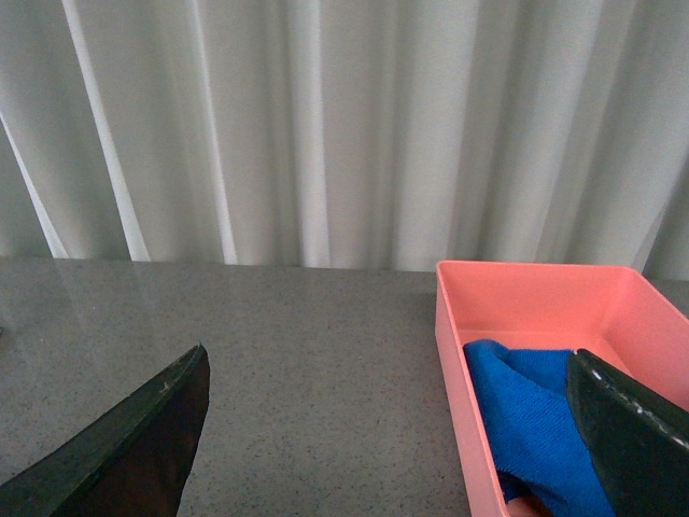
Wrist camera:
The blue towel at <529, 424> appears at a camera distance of 331 mm.
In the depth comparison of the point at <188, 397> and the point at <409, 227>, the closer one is the point at <188, 397>.
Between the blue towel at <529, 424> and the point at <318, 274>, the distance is 431 mm.
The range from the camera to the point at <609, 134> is 622 mm.
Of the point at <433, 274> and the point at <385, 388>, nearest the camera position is the point at <385, 388>.
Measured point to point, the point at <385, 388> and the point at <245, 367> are 170 mm apart.
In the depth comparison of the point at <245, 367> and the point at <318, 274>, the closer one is the point at <245, 367>.
